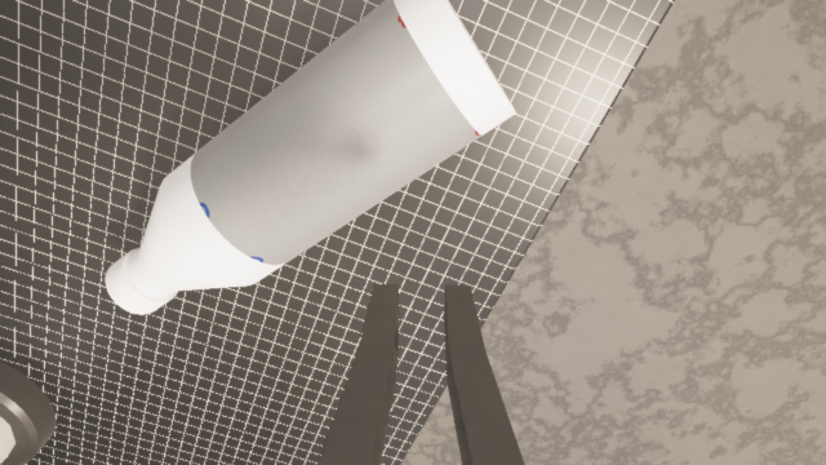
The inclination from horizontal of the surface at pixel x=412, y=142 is 23 deg.
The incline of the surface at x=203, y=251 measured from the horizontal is 0 deg.
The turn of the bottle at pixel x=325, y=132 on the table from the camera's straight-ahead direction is 50 deg.
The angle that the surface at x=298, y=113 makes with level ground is 39 deg.
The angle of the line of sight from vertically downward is 28 deg.
